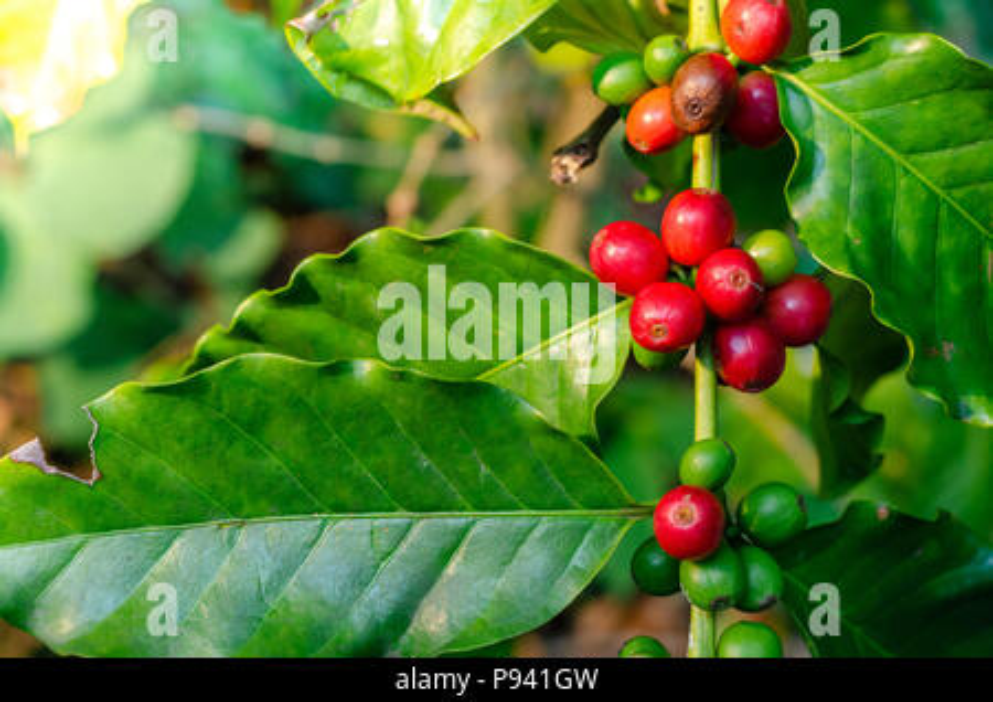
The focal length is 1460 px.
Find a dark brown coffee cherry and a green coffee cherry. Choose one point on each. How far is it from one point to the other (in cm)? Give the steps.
Dark brown coffee cherry: at (702, 93), depth ≈ 25.9 cm
Green coffee cherry: at (713, 579), depth ≈ 25.2 cm
Difference in the image plane ≈ 8.5 cm
Depth difference = 25.9 - 25.2 = 0.7 cm
Total distance = √(difference in the image plane² + depth difference²) = √(8.5² + 0.7²) = 8.5 cm
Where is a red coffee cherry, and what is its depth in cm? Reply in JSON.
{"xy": [627, 257], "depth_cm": 26.7}
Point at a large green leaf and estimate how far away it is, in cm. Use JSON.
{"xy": [438, 279], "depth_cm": 27.8}
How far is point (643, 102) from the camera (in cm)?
27.6
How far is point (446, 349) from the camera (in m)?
0.278
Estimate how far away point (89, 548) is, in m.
0.256
